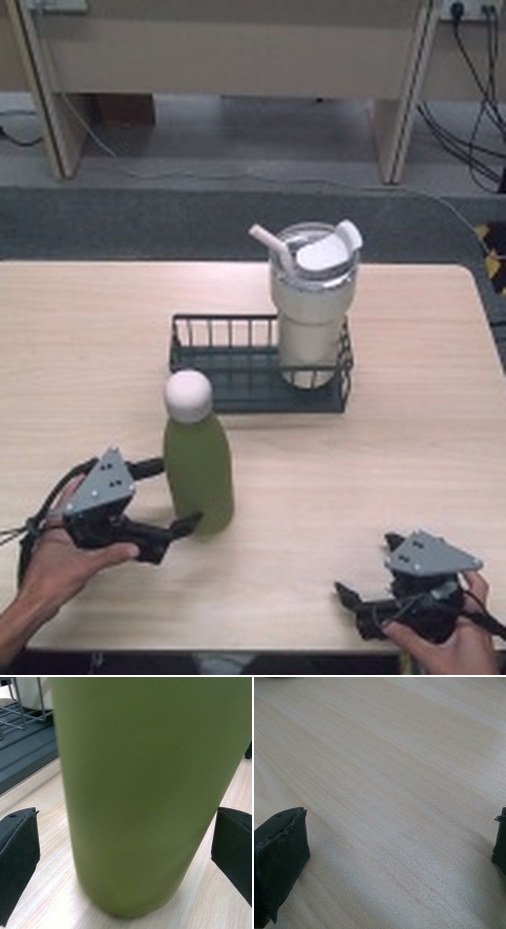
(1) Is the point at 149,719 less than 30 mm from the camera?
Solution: no
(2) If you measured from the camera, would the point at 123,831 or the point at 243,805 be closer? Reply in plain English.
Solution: When the point at 123,831 and the point at 243,805 are compared by distance to the camera, the closer is the point at 123,831.
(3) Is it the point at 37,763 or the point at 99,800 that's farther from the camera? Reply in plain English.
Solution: Seen from the camera, of the point at 37,763 and the point at 99,800 the further one is the point at 37,763.
